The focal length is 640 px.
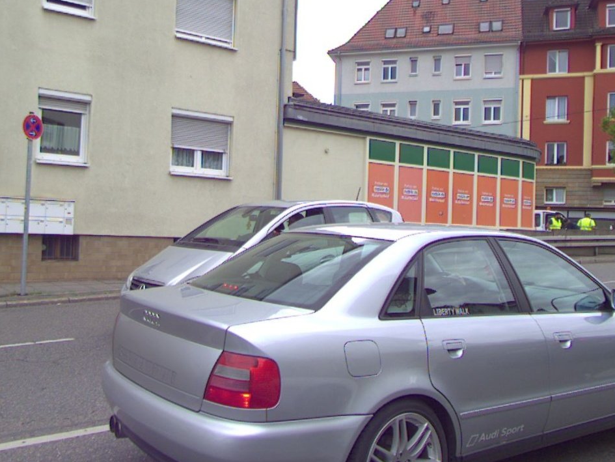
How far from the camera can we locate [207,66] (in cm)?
1432

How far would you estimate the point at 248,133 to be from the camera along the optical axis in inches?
596

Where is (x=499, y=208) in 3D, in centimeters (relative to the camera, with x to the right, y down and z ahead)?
(608, -71, 2159)

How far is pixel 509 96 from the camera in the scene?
50561mm

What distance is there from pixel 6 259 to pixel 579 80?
4700 centimetres

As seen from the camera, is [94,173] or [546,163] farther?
[546,163]

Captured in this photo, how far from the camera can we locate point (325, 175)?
1680 centimetres

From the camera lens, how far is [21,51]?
38.0ft

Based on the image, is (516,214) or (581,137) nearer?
(516,214)

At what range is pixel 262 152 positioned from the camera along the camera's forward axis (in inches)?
607

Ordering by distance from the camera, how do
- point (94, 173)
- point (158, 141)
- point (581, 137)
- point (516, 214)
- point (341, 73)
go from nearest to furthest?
point (94, 173) → point (158, 141) → point (516, 214) → point (581, 137) → point (341, 73)

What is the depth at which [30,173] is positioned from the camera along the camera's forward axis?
11822mm

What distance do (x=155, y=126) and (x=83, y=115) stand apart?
159cm

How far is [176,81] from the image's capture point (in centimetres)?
1379

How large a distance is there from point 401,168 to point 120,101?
8669mm

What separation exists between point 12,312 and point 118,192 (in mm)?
4764

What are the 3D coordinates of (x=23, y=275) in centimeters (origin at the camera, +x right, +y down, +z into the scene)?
(-549, 85, 1187)

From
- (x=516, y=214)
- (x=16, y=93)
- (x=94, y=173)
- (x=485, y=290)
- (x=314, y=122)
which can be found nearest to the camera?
(x=485, y=290)

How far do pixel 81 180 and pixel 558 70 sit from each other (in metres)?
45.1

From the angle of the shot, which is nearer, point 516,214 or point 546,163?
point 516,214

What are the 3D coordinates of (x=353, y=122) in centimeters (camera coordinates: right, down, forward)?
(119, -274, 1707)

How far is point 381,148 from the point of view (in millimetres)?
18027

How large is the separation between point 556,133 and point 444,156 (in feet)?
111
